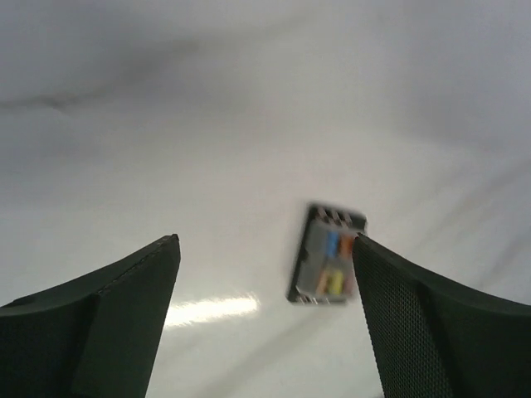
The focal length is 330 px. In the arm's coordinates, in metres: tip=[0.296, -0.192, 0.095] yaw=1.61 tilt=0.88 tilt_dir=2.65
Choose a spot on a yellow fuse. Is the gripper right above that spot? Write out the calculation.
Yellow fuse: pixel (336, 279)
Where the gripper would land: (191, 211)
Error right in the image ≈ 0.134 m
Error up in the image ≈ -0.078 m
Image right, in the arm's axes = (cos(yaw), sin(yaw)) = (cos(1.61), sin(1.61)) = (-0.039, 0.999)
Image up, in the arm's axes = (-sin(yaw), cos(yaw)) = (-0.999, -0.039)
Move = error right × image right + error up × image up = 0.134 × (-0.039, 0.999) + (-0.078) × (-0.999, -0.039) = (0.073, 0.137) m
New position = tip + move = (0.296, -0.192) + (0.073, 0.137) = (0.369, -0.055) m
Length of the move = √(0.073² + 0.137²) = 0.155 m
Lined up (within 0.02 m)? 0.155 ≥ 0.02, so no
